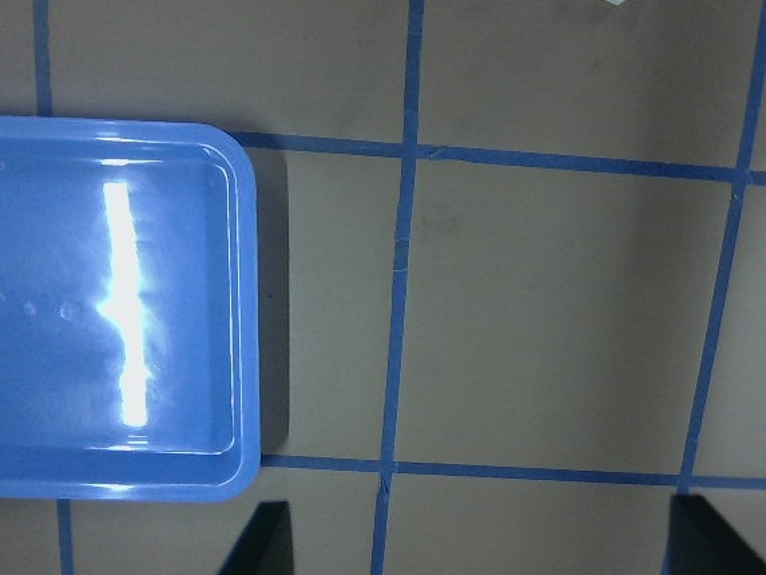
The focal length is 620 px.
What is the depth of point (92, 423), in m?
0.46
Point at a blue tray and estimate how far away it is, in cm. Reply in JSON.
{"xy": [129, 301], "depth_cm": 44.4}
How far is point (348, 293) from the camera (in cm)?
45.0
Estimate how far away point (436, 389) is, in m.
0.47
